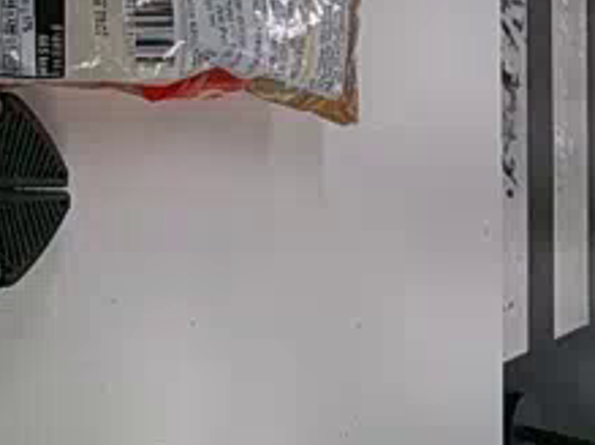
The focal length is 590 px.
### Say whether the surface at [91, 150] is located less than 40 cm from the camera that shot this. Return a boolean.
True

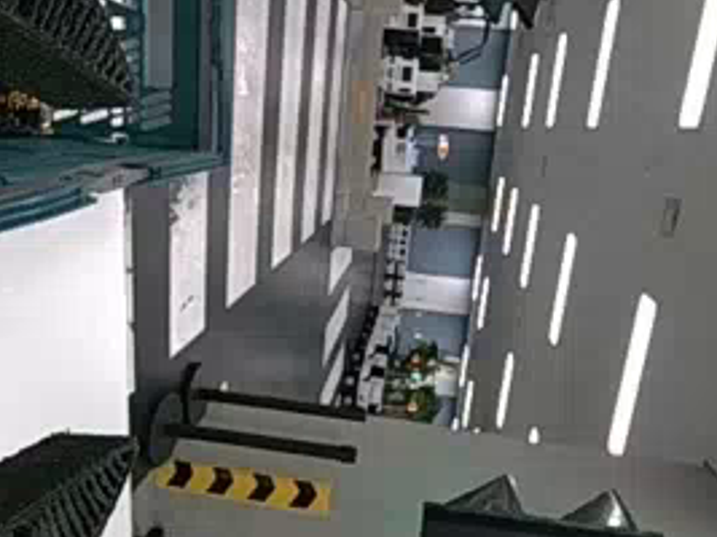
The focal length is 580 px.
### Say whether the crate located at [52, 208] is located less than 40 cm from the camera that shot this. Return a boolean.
True

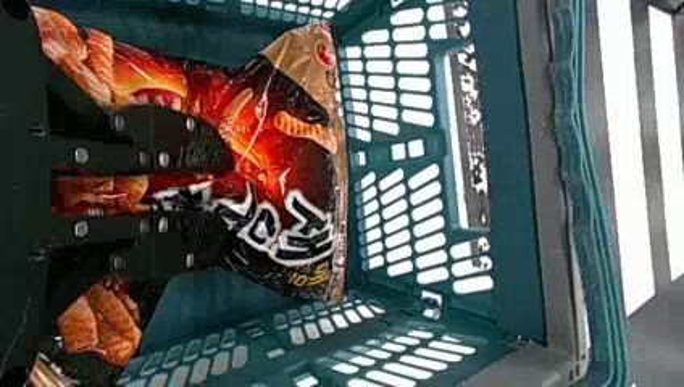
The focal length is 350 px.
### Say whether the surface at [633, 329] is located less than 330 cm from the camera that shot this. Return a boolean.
True

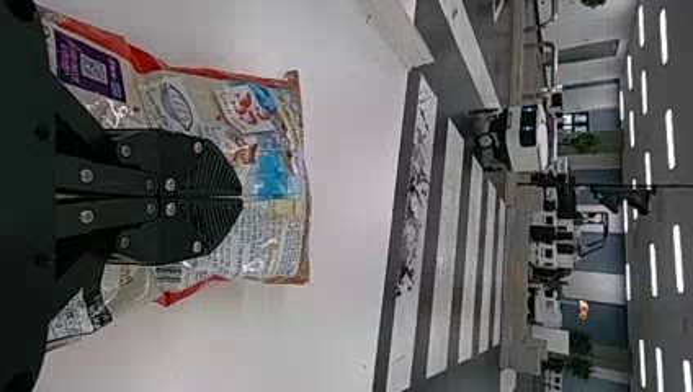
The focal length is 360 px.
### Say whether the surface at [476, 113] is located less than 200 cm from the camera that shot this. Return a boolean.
False

